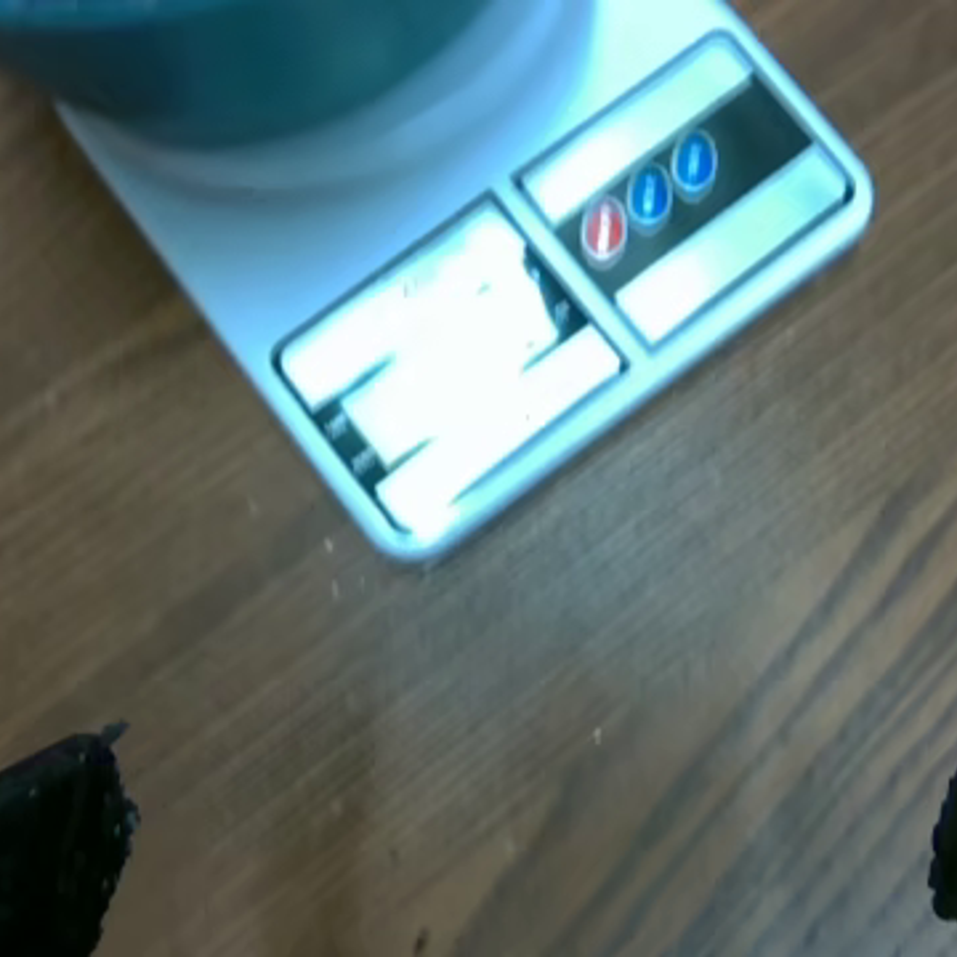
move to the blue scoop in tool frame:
2.4 inches left, then 2.8 inches up, then 3.9 inches forward.
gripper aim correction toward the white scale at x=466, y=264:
0.8 inches left, then 1.1 inches up.
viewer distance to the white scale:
8.2 inches.
